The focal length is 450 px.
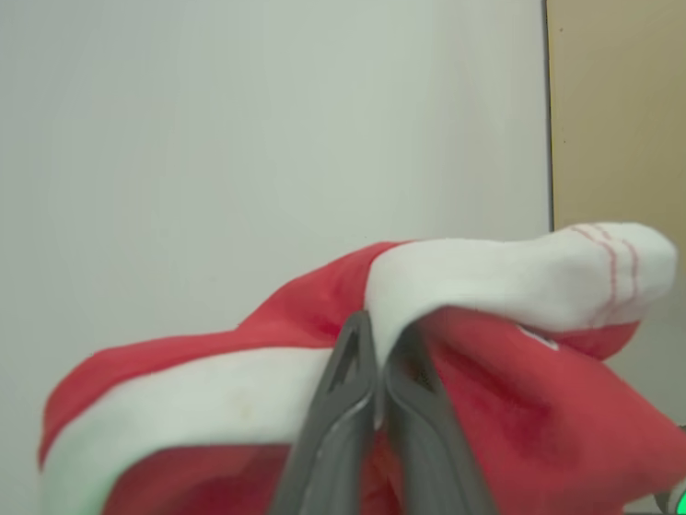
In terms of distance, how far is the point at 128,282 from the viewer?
0.51m

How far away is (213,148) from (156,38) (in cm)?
13.3

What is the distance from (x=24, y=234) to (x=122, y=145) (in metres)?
0.13

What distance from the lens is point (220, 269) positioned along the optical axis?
59.5 cm

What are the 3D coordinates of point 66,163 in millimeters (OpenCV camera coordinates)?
(-268, -91, 463)

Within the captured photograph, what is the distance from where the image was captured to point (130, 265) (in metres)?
0.51

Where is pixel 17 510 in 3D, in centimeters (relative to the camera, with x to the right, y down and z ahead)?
(-30.3, 23.7, 43.4)

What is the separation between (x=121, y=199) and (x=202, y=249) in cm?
11.0

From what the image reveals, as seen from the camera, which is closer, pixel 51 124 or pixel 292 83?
pixel 51 124

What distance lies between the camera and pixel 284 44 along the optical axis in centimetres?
65.7

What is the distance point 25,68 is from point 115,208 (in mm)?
148

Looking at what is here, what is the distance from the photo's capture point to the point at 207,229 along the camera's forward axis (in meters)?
0.58

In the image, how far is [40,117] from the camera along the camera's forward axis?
44.4 centimetres

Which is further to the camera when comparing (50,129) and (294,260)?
(294,260)

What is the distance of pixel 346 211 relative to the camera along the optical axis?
2.502 ft

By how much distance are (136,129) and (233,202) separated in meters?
0.14

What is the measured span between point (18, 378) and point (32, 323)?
0.166 ft

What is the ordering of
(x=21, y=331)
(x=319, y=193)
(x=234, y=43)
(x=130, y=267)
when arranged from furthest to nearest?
(x=319, y=193)
(x=234, y=43)
(x=130, y=267)
(x=21, y=331)

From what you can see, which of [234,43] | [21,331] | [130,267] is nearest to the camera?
[21,331]

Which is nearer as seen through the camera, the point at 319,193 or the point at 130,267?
the point at 130,267

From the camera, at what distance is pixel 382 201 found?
0.80m

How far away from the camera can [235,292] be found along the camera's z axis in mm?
613

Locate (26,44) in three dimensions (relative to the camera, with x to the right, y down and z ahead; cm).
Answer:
(-28.9, -19.5, 43.2)
